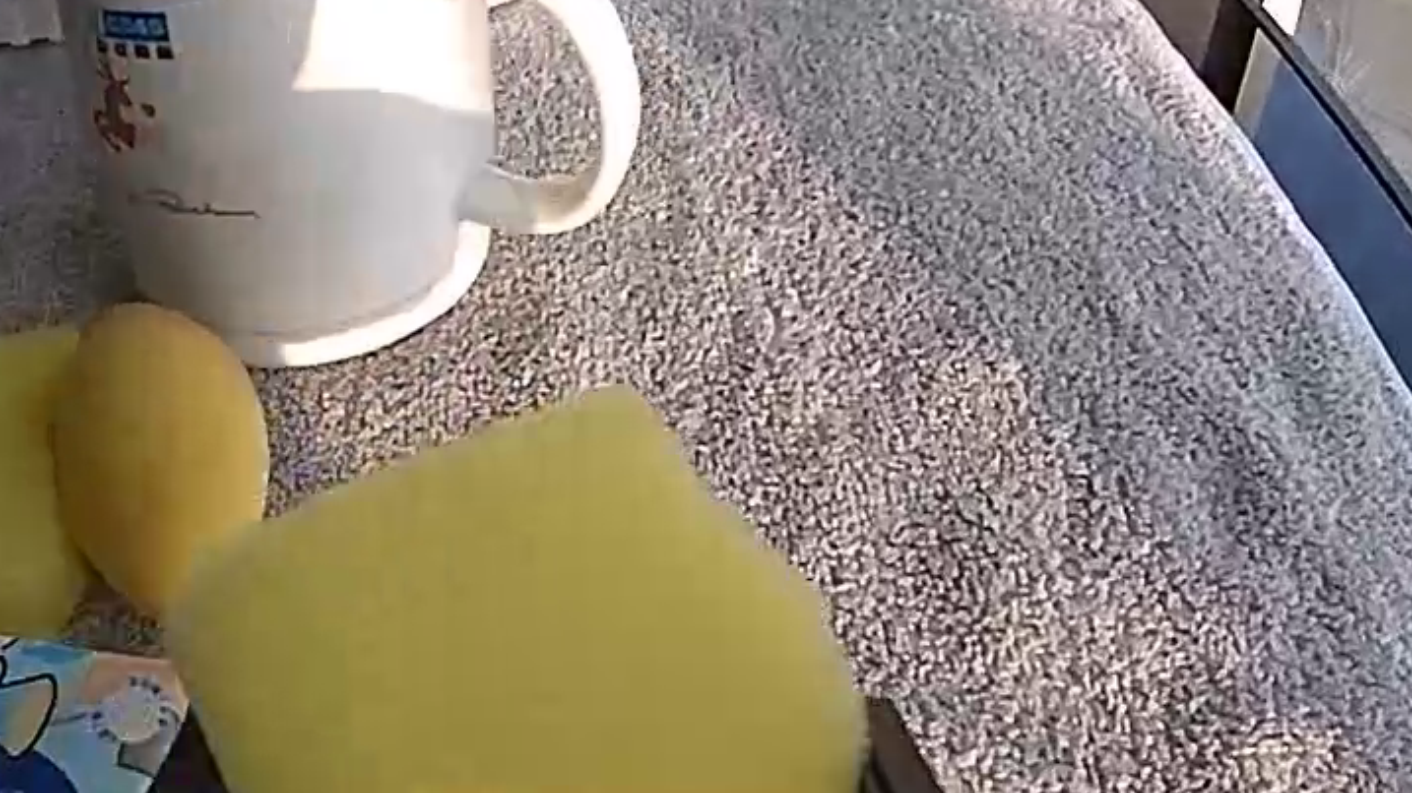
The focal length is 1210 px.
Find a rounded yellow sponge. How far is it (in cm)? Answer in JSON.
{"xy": [160, 426], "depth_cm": 19.8}
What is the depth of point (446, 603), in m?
0.109
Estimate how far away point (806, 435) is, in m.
0.235
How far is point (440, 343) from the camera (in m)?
0.260
